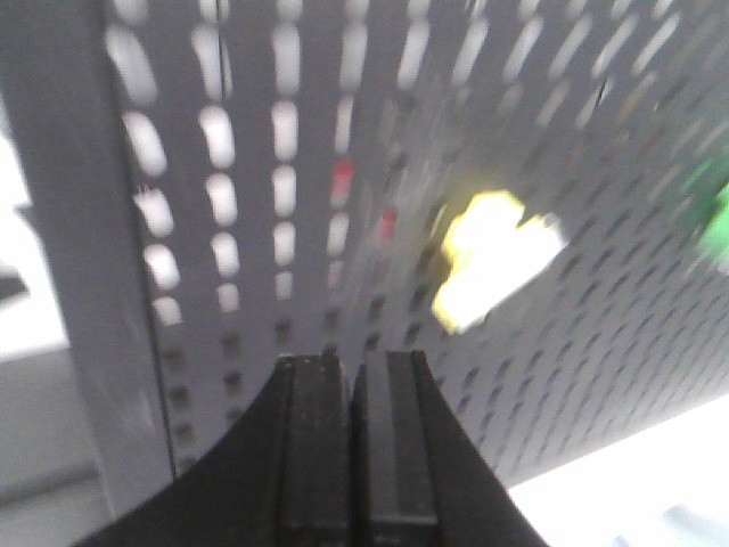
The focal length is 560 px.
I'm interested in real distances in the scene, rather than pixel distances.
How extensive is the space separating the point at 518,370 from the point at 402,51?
15.2cm

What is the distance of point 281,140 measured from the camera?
138 mm

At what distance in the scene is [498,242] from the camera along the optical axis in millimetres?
173

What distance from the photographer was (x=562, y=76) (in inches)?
6.38

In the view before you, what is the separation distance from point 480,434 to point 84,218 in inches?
7.68

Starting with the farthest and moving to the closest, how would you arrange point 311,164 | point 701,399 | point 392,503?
point 701,399, point 311,164, point 392,503

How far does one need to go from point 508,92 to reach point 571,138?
33 mm

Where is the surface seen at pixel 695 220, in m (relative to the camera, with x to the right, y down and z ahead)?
(0.140, -0.012, 0.230)

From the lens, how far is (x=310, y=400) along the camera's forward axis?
9.5 cm

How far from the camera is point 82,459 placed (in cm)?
22.5

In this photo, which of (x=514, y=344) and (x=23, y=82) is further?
(x=514, y=344)

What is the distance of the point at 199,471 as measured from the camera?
7.5 centimetres

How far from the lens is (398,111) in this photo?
0.146 metres

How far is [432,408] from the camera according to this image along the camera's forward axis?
3.63 inches

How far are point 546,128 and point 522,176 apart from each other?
0.016m

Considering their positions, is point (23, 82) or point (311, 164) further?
point (311, 164)

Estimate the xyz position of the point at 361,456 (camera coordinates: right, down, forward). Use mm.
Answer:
(2, 31, 84)

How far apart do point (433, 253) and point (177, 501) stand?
125 millimetres

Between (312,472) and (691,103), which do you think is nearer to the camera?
(312,472)

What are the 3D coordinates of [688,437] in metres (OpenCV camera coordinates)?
(0.211, 0.118, 0.354)

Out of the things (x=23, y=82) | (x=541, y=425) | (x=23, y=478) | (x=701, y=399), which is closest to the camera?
(x=23, y=82)

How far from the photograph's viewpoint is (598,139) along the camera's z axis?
18.2 cm

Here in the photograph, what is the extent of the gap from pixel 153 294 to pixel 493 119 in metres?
0.105
